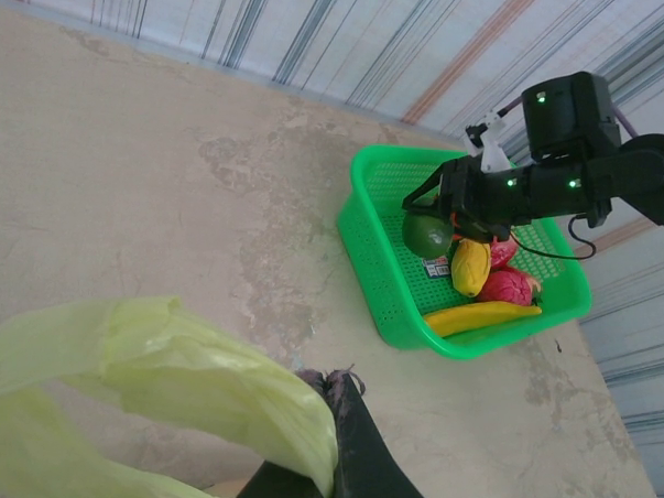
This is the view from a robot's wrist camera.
Q: Is the spot at pixel <480, 106> farther from the camera than the spot at pixel <402, 313>, or is it the other way around? Return JSON.
A: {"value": "spot at pixel <480, 106>"}
Q: Is the spot at pixel <306, 335> farther from the camera than the spot at pixel <577, 148>, or is it the other way around? Return JSON.
A: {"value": "spot at pixel <306, 335>"}
Q: Is the spot at pixel <453, 107> farther from the camera than the spot at pixel <10, 111>, or is it the other way around? Return JSON.
A: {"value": "spot at pixel <453, 107>"}
Q: Could you estimate how far the spot at pixel <577, 172> is from the camera? In centimeters, please. Return JSON.
A: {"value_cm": 39.0}
Q: Next, the distance between the spot at pixel <577, 148> and the spot at pixel <480, 106>. In centimeters, please. Return JSON.
A: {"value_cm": 46.0}
Q: I'm wondering how far the spot at pixel <577, 172> is from the spot at pixel <306, 335>. In centimeters, please. Return JSON.
A: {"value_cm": 30.5}
